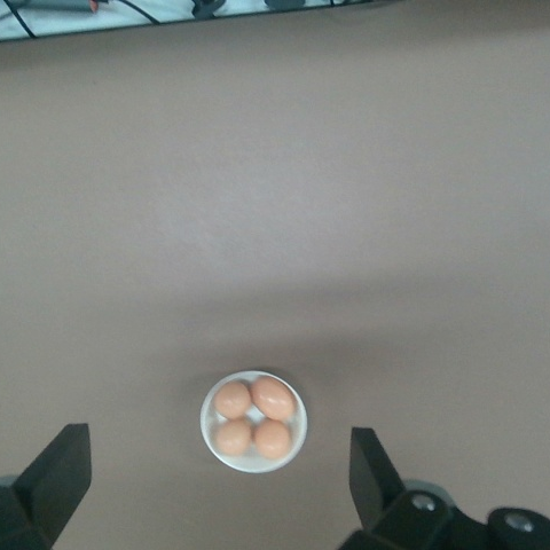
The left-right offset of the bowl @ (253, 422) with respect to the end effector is 14 mm to the right.
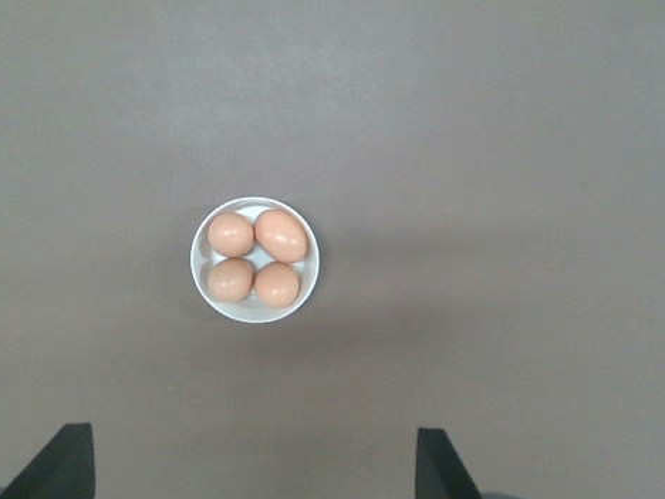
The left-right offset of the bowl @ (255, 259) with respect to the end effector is 26 mm to the left.
